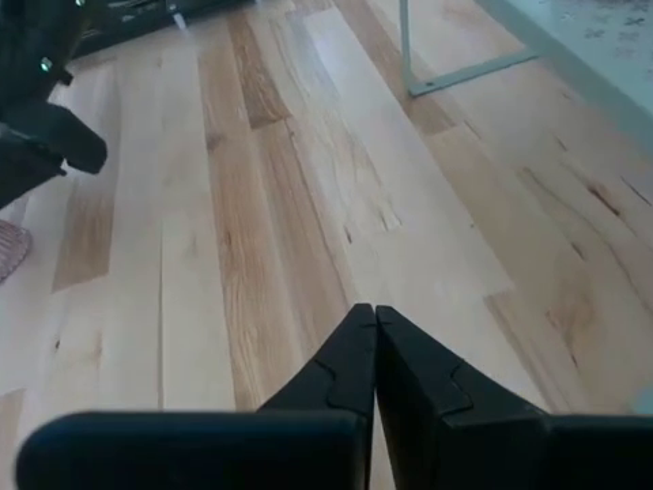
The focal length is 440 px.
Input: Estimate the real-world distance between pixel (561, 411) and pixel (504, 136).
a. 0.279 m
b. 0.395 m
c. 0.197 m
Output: c
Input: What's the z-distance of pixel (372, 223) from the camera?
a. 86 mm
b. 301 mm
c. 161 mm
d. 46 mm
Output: b
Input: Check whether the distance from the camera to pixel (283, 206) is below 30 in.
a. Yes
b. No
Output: a
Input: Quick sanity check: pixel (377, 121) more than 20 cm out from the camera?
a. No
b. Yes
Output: b
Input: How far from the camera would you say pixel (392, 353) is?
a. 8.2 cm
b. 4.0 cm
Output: a
